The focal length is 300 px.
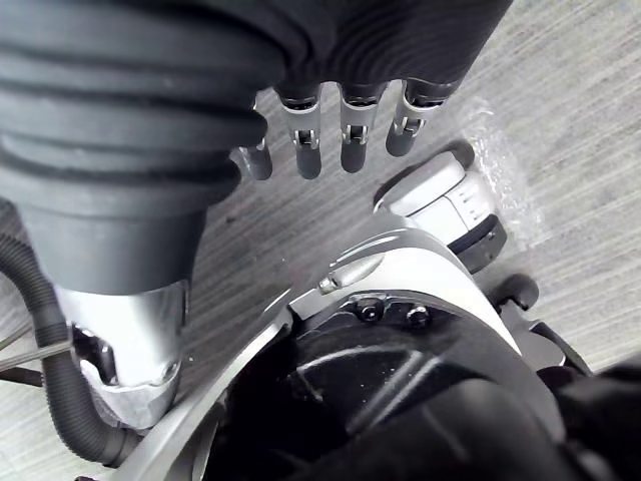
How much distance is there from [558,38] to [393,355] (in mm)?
634

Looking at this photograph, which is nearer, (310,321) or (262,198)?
(310,321)

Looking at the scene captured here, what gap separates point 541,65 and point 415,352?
0.607 meters

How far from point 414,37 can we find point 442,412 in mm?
84

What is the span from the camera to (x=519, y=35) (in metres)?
0.477

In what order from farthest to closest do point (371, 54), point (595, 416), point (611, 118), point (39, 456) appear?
point (39, 456)
point (611, 118)
point (595, 416)
point (371, 54)

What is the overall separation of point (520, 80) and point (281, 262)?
53.9cm

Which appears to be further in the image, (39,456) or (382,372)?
(39,456)

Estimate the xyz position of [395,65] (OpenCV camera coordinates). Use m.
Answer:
(0.020, -0.044, 0.071)

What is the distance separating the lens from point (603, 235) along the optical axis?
507 mm

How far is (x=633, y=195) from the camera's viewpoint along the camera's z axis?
0.483m

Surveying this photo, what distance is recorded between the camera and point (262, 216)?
66.5 centimetres

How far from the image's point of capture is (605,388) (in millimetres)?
102

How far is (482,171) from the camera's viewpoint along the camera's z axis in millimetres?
537

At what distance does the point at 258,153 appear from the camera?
199mm

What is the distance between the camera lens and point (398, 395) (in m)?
0.093

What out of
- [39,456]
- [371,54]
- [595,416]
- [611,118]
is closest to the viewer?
[371,54]

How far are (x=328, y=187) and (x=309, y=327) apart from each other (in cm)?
51.9

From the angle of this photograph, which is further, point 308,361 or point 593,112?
point 593,112

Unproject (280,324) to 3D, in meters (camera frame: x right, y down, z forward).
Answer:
(-0.011, 0.026, 0.111)

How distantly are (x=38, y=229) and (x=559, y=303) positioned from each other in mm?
708

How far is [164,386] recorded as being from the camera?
0.096 meters

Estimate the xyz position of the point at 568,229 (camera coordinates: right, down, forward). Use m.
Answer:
(0.443, -0.039, 0.521)
